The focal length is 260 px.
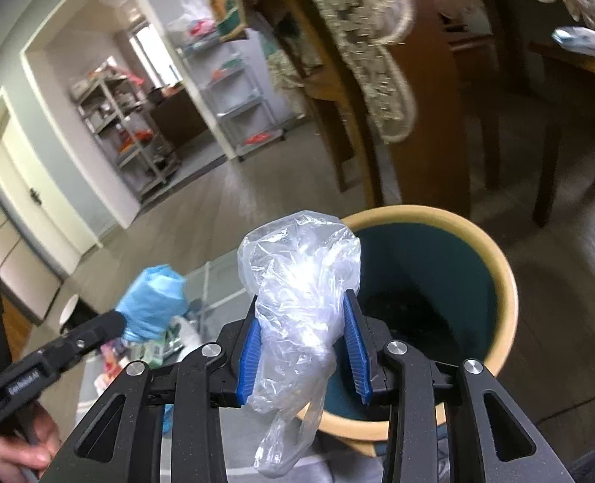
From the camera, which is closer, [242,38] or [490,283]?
[490,283]

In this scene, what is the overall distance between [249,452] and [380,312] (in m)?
0.277

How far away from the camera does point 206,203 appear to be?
4.401ft

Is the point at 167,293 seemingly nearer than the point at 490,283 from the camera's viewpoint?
Yes

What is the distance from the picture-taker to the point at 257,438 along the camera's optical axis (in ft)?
0.658

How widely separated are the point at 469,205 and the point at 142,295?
45.9 centimetres

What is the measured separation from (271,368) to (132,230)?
2100 mm

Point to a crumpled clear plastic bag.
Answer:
(300, 294)

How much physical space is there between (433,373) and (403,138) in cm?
30.8

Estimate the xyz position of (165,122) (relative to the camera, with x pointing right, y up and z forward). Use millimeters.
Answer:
(-1826, 1626, 2981)

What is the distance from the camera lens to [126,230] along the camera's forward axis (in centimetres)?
185.8

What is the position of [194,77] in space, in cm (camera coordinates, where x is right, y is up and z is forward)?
(-67.0, 103.6, 132.6)

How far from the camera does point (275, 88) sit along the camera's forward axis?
0.867 metres

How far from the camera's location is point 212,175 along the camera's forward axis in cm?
167.0

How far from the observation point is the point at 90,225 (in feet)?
6.012

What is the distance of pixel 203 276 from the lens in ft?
1.430

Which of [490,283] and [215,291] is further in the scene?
[215,291]

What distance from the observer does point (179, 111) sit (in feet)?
9.734
